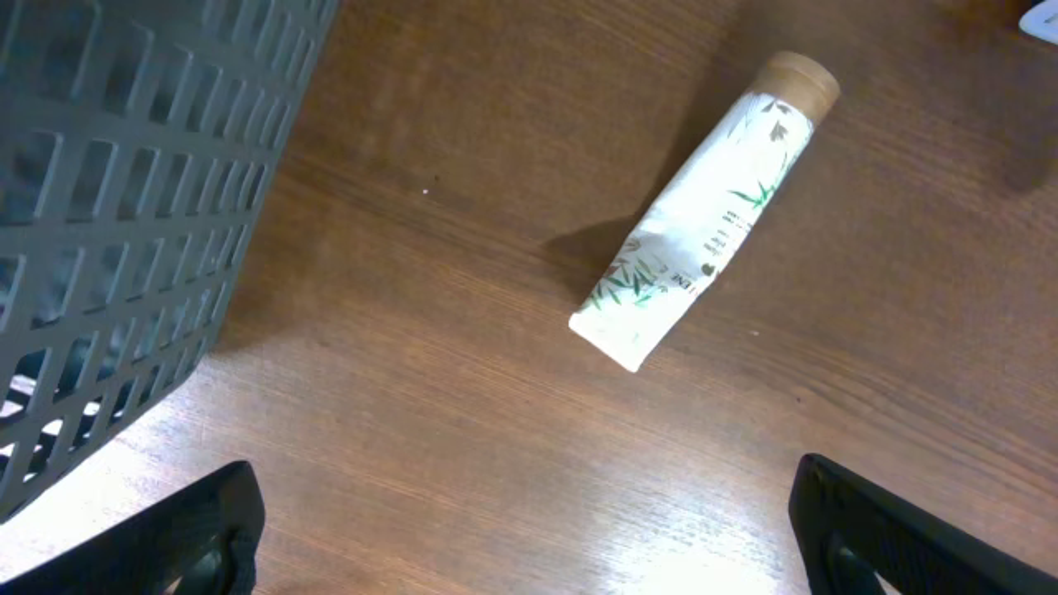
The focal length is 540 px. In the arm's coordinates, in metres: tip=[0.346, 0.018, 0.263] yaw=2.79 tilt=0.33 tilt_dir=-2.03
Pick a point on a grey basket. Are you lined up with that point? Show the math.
Grey basket: pixel (152, 88)
Where the gripper would land: (514, 297)
Offset right in the image: about -0.123 m
Offset up in the image: about 0.092 m
Image right, in the arm's axes = (cos(yaw), sin(yaw)) = (cos(2.79), sin(2.79)) = (-0.939, 0.344)
Image up, in the arm's axes = (-sin(yaw), cos(yaw)) = (-0.344, -0.939)
Move = offset right * image right + offset up * image up = -0.123 * (-0.939, 0.344) + 0.092 * (-0.344, -0.939) = (0.084, -0.129) m
Target = tip + move = (0.346, 0.018) + (0.084, -0.129) = (0.430, -0.111) m
Length of the move = sqrt(0.084^2 + (-0.129)^2) = 0.154 m
Lined up (within 0.02 m)? 0.154 >= 0.02, so no
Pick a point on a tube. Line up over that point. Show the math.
Tube: pixel (691, 230)
Where the gripper would land: (514, 297)
Offset right in the image: about 0.110 m
Offset up in the image: about 0.046 m
Image right, in the arm's axes = (cos(yaw), sin(yaw)) = (cos(2.79), sin(2.79)) = (-0.939, 0.344)
Image up, in the arm's axes = (-sin(yaw), cos(yaw)) = (-0.344, -0.939)
Move = offset right * image right + offset up * image up = 0.110 * (-0.939, 0.344) + 0.046 * (-0.344, -0.939) = (-0.119, -0.005) m
Target = tip + move = (0.346, 0.018) + (-0.119, -0.005) = (0.227, 0.013) m
Length of the move = sqrt((-0.119)^2 + (-0.005)^2) = 0.119 m
Lined up before the move (within 0.02 m)? 0.119 >= 0.02, so no
